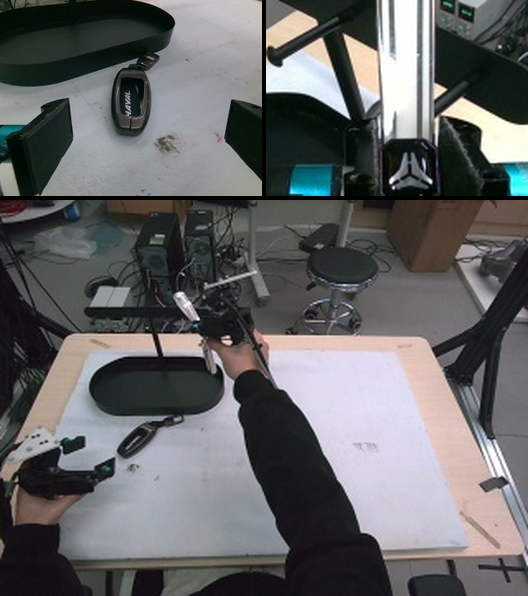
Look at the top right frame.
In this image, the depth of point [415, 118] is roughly 3.9 inches.
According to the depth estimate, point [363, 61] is 17.7 inches from the camera.
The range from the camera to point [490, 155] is 13.8 inches.
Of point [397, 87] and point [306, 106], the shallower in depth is point [397, 87].
